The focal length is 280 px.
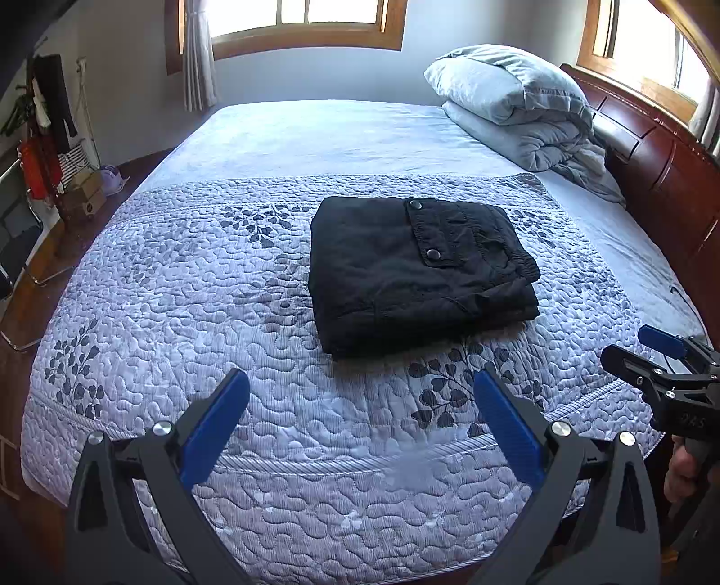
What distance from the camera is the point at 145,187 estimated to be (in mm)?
639

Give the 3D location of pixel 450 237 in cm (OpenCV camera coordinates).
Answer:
(12.3, -8.1, 36.2)

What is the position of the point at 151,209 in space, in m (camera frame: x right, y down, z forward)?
(-0.548, -0.230, 0.545)

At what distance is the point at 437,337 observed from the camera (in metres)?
0.34

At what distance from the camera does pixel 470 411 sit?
0.30 metres

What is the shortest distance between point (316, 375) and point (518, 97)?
106.1 cm

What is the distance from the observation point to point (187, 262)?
1.401 feet

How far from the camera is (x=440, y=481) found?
248mm

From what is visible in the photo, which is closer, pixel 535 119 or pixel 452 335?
pixel 452 335

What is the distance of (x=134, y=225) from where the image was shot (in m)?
0.49

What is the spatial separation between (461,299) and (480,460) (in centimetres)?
19.8

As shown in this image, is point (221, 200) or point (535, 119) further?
point (535, 119)

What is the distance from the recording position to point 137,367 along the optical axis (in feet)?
0.93

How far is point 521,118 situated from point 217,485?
1.27 m

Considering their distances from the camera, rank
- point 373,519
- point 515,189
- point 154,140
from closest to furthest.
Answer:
point 373,519, point 515,189, point 154,140

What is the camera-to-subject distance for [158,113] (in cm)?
136.1

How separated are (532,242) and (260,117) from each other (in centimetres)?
124.3

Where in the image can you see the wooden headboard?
[666, 180]

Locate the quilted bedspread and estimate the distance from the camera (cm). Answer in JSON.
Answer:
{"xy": [180, 315], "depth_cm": 35.2}
